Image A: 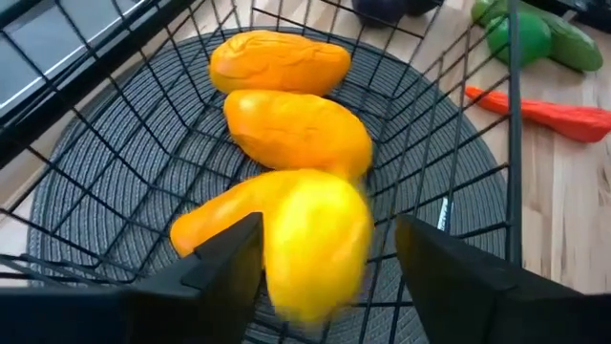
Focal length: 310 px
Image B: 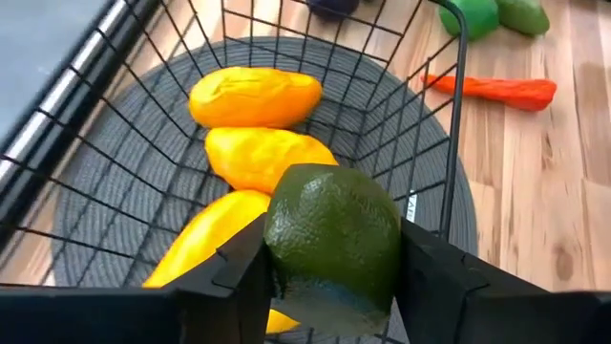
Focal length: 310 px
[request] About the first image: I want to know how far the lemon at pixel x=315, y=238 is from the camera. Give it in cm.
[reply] Somewhere near 12.9 cm.
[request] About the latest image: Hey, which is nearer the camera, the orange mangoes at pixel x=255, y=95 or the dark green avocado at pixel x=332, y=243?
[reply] Should be the dark green avocado.
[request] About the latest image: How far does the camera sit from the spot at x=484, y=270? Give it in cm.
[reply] Estimated at 6.6 cm.
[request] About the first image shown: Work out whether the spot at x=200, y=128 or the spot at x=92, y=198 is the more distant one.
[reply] the spot at x=200, y=128
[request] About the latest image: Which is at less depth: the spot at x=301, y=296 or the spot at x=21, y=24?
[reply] I'd say the spot at x=301, y=296.
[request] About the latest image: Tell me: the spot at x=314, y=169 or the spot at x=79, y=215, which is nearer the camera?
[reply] Looks like the spot at x=314, y=169.
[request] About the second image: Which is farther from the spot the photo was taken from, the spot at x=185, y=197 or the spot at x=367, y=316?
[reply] The spot at x=185, y=197, it's more distant.
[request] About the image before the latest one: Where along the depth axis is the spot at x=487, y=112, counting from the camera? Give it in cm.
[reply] Roughly 31.8 cm from the viewpoint.
